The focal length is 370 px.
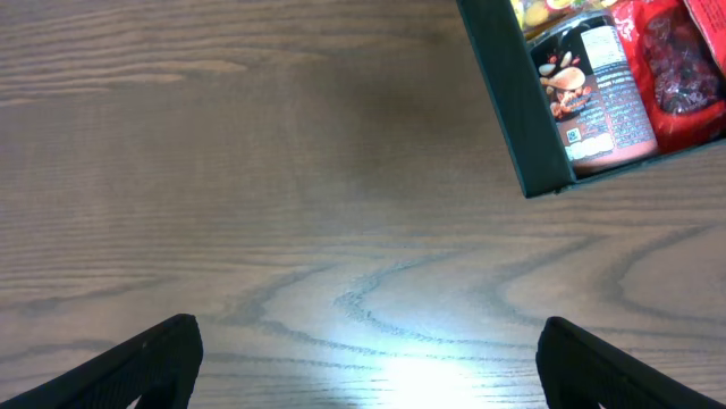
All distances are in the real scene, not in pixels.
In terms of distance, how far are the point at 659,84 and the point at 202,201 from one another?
368 mm

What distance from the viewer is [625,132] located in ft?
0.743

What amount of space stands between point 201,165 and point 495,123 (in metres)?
0.259

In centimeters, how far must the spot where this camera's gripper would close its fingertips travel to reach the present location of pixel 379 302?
21.6

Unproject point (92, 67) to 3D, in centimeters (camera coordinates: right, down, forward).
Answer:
(-26.0, -13.0, 34.7)

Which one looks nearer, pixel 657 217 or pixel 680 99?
pixel 680 99

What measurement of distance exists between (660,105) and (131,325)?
457 mm

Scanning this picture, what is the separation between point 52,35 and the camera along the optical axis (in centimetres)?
35.3

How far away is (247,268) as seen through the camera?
0.319m

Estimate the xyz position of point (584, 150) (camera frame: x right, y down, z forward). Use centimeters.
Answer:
(14.0, -3.5, 23.4)

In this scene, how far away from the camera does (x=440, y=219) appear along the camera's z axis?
12.06 inches

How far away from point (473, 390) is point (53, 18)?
0.514 m

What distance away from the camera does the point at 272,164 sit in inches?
12.72

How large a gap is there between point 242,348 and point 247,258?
0.077m

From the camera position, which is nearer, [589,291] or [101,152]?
[589,291]

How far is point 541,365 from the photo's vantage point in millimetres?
93

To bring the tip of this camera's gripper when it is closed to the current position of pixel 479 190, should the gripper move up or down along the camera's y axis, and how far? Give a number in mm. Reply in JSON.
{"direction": "up", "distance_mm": 46}

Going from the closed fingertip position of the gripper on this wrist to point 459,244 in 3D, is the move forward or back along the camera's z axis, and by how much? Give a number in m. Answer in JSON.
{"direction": "forward", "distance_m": 0.208}

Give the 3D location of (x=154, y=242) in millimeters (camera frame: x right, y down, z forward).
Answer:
(-189, 34, 328)

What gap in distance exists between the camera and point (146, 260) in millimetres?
328

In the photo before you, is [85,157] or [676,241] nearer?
[676,241]

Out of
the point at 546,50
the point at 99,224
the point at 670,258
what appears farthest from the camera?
the point at 99,224

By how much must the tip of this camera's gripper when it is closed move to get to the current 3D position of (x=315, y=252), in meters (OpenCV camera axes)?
(-0.041, 0.007, 0.219)

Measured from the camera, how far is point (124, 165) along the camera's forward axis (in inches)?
13.25

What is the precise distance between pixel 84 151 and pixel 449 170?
13.22 inches

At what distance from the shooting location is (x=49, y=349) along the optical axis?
0.331 metres

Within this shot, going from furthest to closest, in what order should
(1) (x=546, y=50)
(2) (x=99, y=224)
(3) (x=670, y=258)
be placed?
(2) (x=99, y=224) → (3) (x=670, y=258) → (1) (x=546, y=50)
